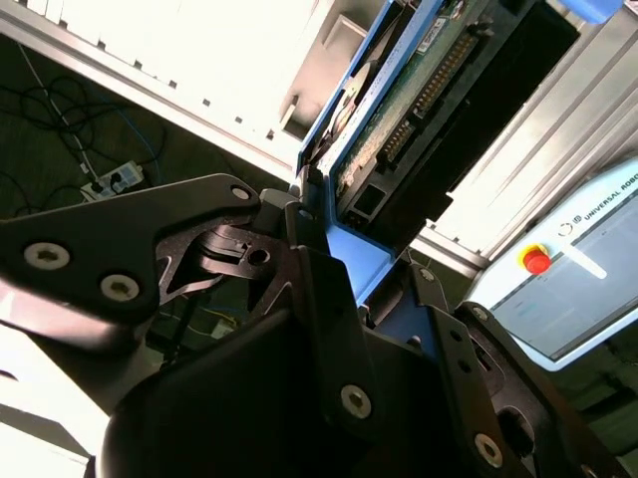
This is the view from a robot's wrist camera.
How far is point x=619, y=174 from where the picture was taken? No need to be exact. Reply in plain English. Relative to the camera, point x=619, y=174 sits at a depth of 44 centimeters.
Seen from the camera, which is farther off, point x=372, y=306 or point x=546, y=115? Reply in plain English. Checking point x=372, y=306 against point x=546, y=115, the farther from the camera turns out to be point x=546, y=115.
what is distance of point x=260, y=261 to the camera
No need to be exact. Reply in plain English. The camera's distance to point x=260, y=261 comes out to 11 centimeters.
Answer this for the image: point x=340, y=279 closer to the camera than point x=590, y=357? yes
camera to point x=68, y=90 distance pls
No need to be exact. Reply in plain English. From the look of it, point x=68, y=90 is 123 centimeters from the camera.
